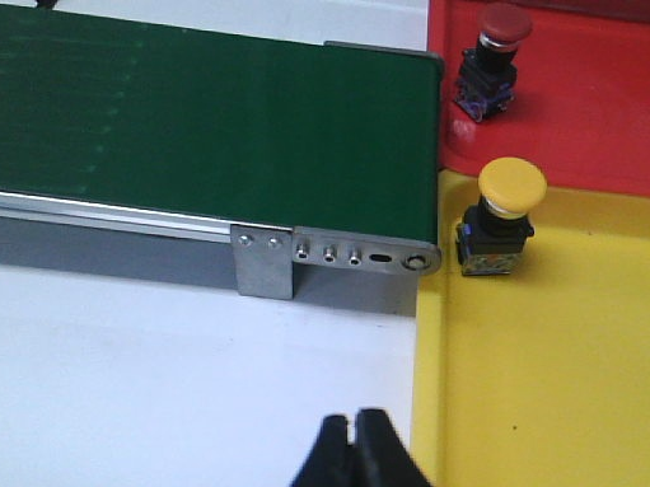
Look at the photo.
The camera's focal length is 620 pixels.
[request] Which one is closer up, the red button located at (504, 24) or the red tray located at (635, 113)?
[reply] The red button
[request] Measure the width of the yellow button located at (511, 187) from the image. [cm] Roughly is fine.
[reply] 4 cm
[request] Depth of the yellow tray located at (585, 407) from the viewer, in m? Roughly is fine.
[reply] 0.36 m
